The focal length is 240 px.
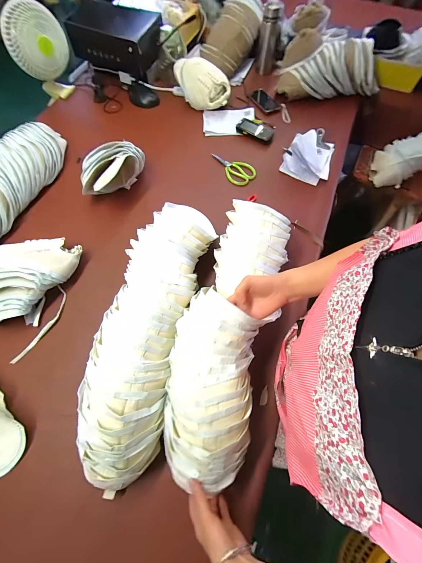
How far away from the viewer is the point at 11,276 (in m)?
0.58

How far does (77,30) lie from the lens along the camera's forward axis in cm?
93.1

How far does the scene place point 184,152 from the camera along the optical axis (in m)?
0.96

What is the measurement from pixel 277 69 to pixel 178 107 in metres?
0.48

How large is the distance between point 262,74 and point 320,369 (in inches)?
51.16

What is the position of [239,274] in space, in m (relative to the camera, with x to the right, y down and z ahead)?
(0.068, -0.017, 0.569)

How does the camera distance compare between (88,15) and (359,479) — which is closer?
(359,479)

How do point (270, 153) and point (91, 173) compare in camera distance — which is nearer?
point (91, 173)

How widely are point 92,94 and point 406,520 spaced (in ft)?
4.75

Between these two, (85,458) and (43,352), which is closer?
(85,458)

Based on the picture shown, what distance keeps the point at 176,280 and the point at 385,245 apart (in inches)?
15.78

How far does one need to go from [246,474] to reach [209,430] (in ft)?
0.66

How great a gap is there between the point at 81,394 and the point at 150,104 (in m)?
1.11

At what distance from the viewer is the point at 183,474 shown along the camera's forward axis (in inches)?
17.56

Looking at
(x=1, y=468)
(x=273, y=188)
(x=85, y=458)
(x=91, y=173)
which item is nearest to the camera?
(x=85, y=458)

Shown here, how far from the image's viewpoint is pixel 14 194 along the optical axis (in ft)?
2.44

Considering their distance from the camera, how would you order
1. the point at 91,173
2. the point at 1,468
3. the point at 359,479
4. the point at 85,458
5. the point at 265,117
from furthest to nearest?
the point at 265,117, the point at 91,173, the point at 1,468, the point at 85,458, the point at 359,479

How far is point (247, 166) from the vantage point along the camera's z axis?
0.88m

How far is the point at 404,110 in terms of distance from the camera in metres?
1.05

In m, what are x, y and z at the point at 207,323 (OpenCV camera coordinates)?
(-0.006, 0.086, 0.500)

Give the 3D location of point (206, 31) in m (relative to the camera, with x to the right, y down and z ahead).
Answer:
(-0.018, -1.105, 1.073)

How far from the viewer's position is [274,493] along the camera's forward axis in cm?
122.4

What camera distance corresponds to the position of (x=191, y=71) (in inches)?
36.87
